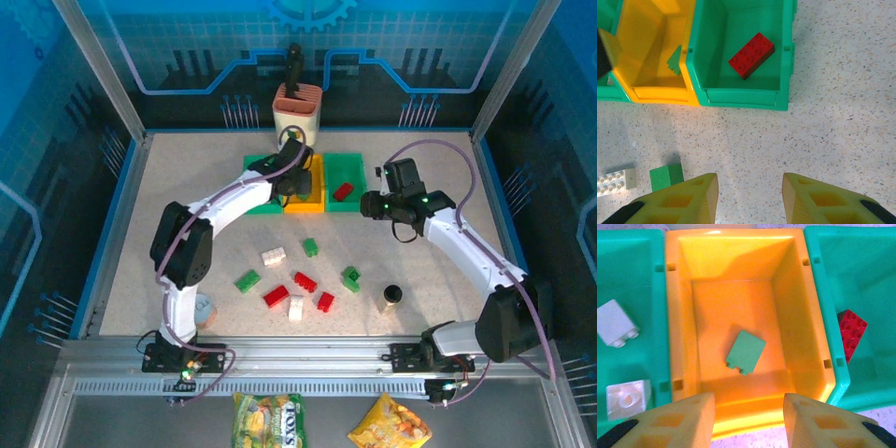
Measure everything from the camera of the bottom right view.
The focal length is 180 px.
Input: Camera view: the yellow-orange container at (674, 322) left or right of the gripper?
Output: left
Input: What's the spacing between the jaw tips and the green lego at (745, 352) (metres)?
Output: 0.104
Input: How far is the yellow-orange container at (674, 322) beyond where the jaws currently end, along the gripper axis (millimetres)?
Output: 54
